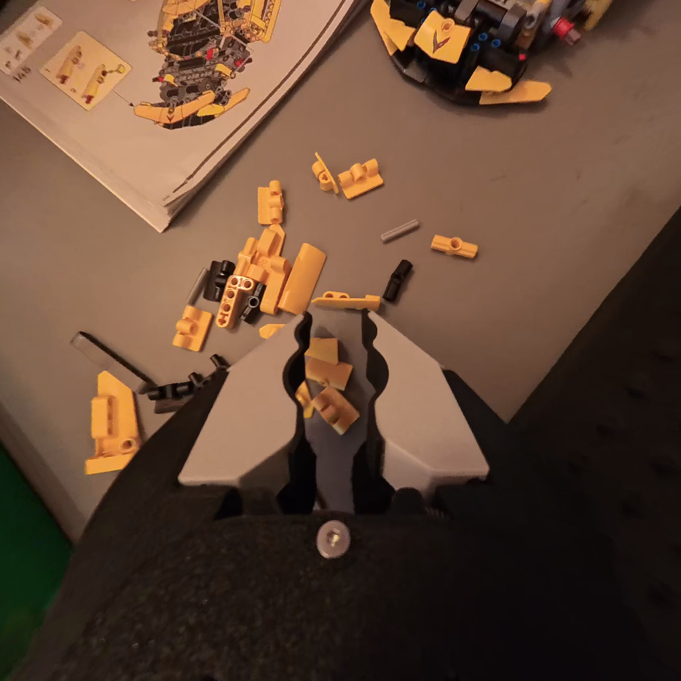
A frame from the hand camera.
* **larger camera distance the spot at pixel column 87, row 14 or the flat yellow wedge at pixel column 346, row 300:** The spot at pixel column 87, row 14
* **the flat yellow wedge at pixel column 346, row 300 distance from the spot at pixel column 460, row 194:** 9cm
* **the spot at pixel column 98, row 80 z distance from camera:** 19cm
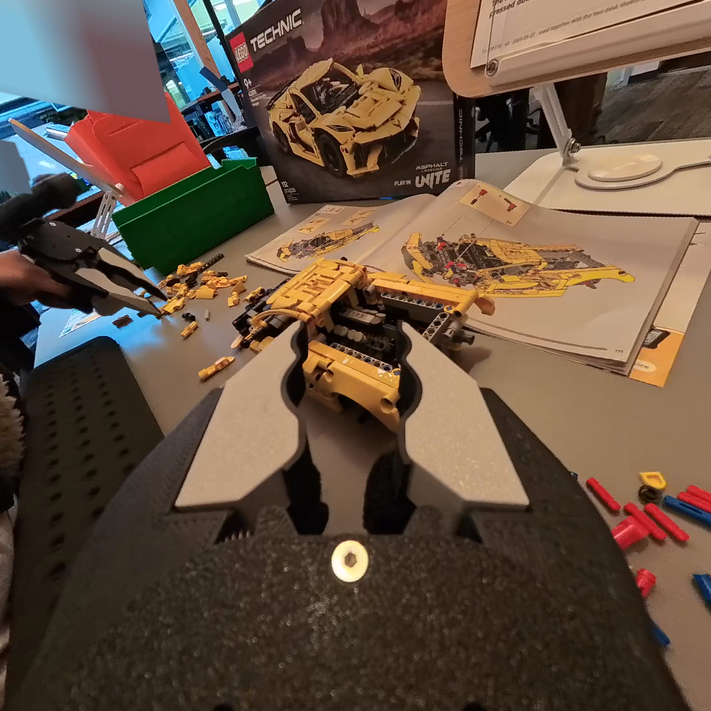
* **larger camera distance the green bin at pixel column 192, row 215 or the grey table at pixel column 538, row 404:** The green bin
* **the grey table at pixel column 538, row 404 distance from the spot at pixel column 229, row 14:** 707cm
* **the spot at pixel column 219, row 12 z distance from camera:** 448cm
